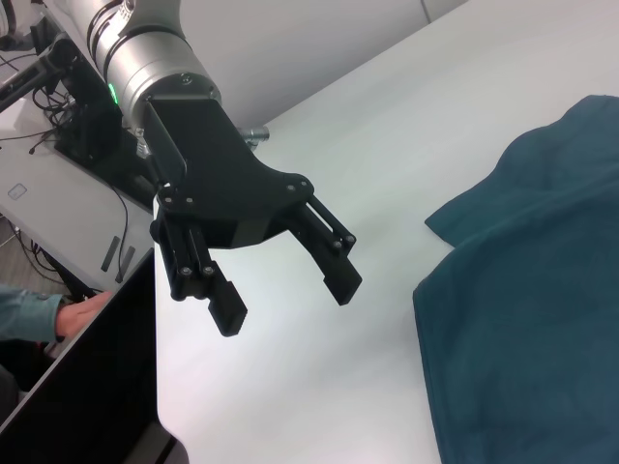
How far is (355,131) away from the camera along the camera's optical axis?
61.5 centimetres

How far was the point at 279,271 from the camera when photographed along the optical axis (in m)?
0.496

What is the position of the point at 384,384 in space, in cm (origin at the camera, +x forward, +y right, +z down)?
(35.8, 4.2, 9.2)

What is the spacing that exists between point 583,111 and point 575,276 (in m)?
0.167

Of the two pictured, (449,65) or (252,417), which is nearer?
(252,417)

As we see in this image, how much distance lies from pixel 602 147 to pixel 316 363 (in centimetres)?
25.3

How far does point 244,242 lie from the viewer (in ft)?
0.937

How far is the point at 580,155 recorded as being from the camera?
0.426 m

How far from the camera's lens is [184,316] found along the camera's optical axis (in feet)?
1.687

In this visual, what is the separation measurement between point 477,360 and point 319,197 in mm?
253

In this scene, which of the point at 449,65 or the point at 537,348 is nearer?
the point at 537,348

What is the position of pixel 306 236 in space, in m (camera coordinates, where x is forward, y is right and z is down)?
(0.293, -0.005, 0.002)

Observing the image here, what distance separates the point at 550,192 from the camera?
1.359 feet

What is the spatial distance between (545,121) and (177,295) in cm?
35.0

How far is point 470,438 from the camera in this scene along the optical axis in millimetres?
315

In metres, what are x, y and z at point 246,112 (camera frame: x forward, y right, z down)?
(0.784, -0.093, -0.162)

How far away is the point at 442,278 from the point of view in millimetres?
398

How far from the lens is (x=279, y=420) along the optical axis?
37.9cm

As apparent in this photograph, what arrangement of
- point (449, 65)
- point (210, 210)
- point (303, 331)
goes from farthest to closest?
point (449, 65), point (303, 331), point (210, 210)

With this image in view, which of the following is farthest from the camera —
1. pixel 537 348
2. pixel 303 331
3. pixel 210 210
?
pixel 303 331

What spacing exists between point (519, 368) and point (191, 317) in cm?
28.3

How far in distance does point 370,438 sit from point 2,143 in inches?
52.77

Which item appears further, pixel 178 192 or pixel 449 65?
pixel 449 65
